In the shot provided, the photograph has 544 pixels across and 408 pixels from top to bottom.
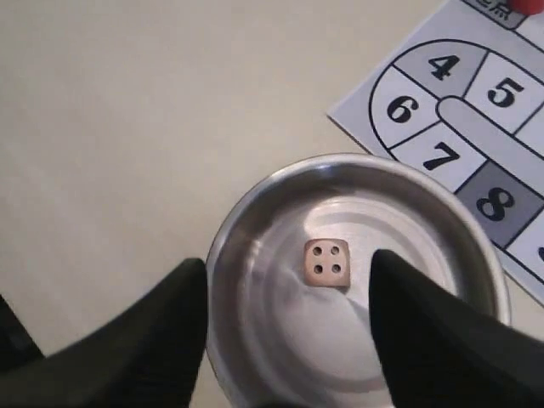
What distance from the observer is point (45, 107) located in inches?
15.25

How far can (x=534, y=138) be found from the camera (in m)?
0.297

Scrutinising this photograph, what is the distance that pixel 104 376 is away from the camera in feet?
0.201

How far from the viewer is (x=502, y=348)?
2.62 inches

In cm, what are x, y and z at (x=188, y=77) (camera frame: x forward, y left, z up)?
(36.9, 7.3, 9.6)

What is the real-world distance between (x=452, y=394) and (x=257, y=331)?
0.235 m

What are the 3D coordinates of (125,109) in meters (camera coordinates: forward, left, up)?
(0.371, 0.128, 0.069)

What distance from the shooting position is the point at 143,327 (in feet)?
0.260

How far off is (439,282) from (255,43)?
0.242 m

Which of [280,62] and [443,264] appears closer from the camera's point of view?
[443,264]

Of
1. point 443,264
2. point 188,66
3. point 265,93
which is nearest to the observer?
point 443,264

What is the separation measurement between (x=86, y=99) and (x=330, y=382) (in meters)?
0.311

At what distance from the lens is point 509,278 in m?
0.276

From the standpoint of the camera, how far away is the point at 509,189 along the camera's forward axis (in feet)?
0.953

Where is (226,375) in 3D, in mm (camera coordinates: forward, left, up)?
(260, 28, -116)

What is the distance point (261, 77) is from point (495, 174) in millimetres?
195

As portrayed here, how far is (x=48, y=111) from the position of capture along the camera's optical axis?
385 mm

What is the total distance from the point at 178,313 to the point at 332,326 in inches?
8.47

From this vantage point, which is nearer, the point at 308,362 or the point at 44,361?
the point at 44,361

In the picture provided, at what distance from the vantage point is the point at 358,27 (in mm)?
351

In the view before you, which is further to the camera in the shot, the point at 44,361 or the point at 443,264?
the point at 443,264

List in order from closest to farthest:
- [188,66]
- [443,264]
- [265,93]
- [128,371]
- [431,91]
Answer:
1. [128,371]
2. [443,264]
3. [431,91]
4. [265,93]
5. [188,66]
